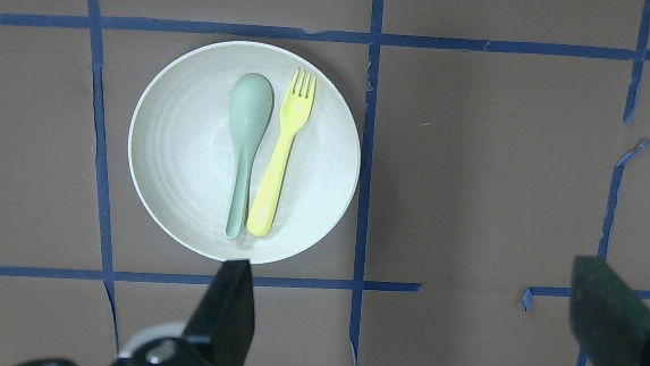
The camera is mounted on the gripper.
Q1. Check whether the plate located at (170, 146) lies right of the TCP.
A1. no

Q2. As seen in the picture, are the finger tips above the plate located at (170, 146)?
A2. no

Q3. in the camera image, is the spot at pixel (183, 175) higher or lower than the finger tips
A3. higher

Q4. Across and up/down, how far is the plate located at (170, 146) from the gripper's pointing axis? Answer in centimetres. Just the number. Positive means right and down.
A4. -19.9, 3.0

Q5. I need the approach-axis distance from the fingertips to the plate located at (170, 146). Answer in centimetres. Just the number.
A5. 31.1

